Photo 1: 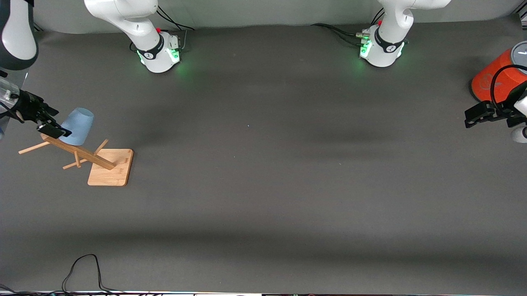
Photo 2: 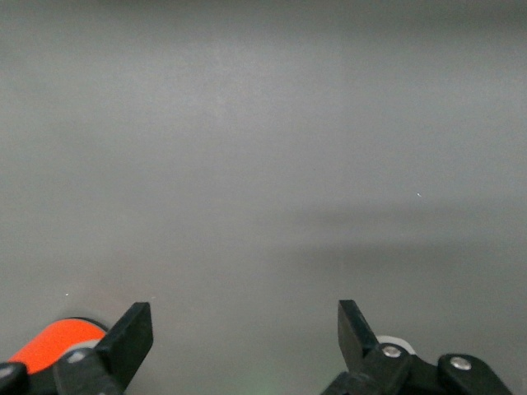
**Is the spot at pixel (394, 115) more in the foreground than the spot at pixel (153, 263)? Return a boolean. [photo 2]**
True

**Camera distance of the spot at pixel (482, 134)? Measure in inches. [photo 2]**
Around 21.2 in.

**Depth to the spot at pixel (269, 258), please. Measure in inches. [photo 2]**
Around 24.3 in.

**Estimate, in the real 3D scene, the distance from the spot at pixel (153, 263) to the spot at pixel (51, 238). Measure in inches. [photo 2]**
Around 8.5 in.

